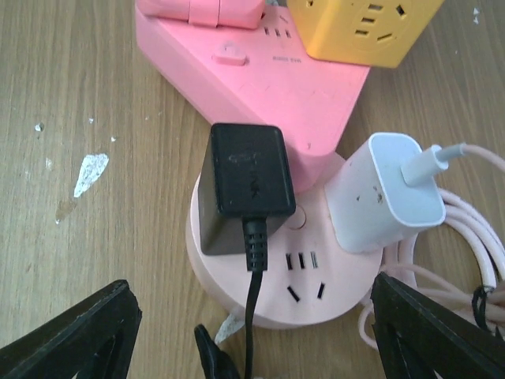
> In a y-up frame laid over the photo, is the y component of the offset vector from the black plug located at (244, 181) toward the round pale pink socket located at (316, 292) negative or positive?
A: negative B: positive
A
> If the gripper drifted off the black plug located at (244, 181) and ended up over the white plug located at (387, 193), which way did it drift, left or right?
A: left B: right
B
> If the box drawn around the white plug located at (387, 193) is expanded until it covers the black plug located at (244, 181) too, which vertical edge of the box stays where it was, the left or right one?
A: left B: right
B
